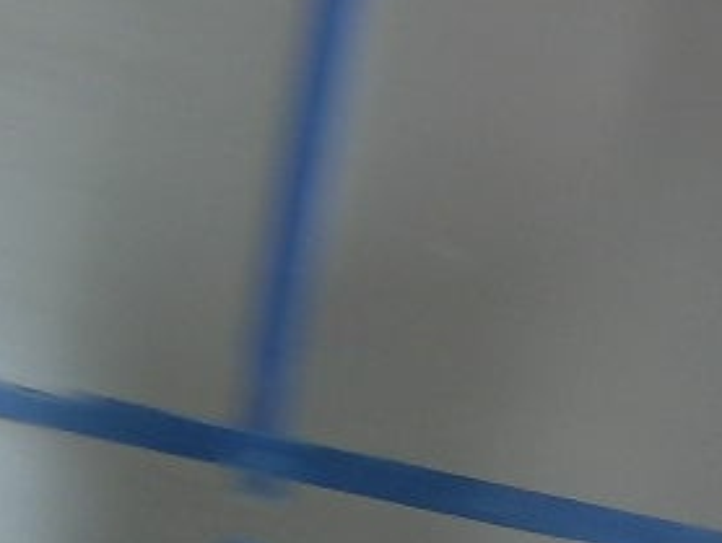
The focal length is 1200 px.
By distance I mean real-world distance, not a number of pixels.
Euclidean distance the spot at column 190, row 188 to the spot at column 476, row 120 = 2.5 inches
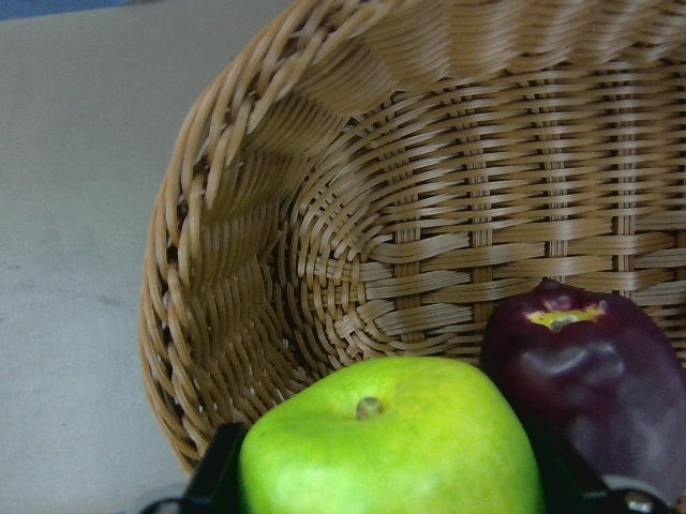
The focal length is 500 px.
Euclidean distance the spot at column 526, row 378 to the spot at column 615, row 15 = 5.2 inches
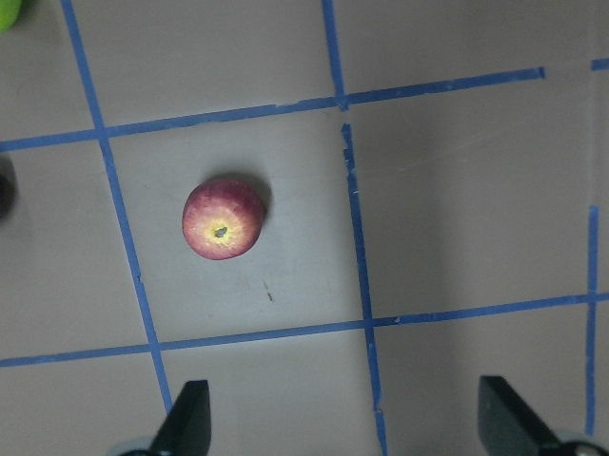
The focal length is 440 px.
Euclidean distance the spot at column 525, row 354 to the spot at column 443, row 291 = 4.8 inches
